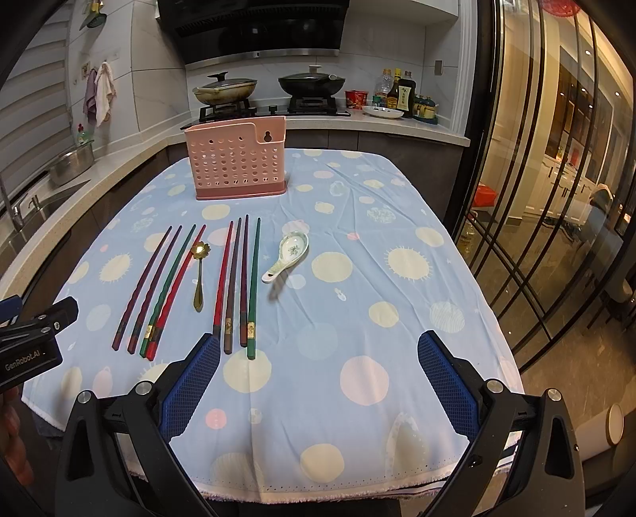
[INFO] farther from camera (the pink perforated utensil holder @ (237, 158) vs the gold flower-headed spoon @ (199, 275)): The pink perforated utensil holder.
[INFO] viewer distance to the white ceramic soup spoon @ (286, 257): 12.4 inches.
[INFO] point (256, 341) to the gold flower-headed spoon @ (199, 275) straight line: 5.0 inches.
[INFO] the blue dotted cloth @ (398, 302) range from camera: 10.6 inches.
